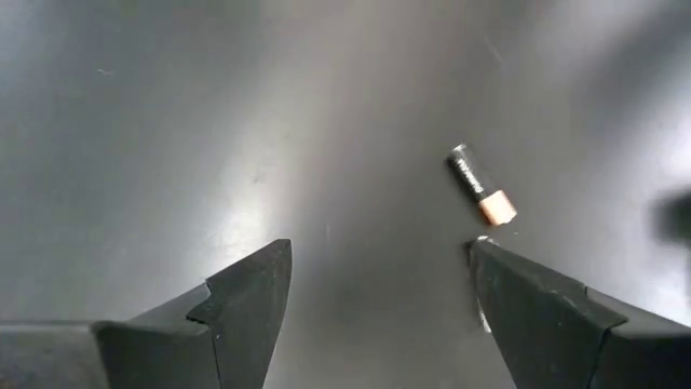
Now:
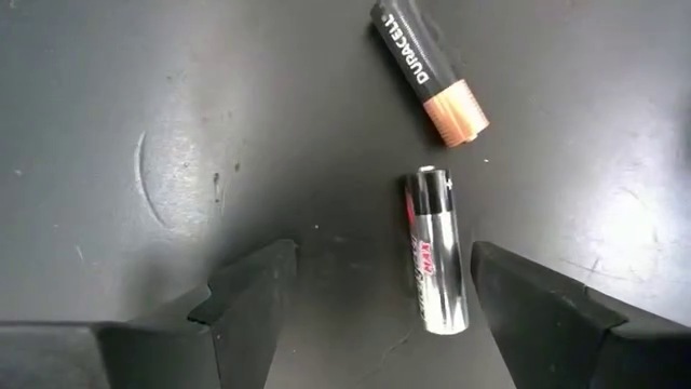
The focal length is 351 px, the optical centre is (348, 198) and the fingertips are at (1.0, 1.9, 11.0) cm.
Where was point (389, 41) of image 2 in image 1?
[459, 170]
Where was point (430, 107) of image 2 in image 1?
[482, 204]
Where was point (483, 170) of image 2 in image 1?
[514, 238]
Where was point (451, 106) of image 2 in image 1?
[494, 203]
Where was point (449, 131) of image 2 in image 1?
[493, 217]
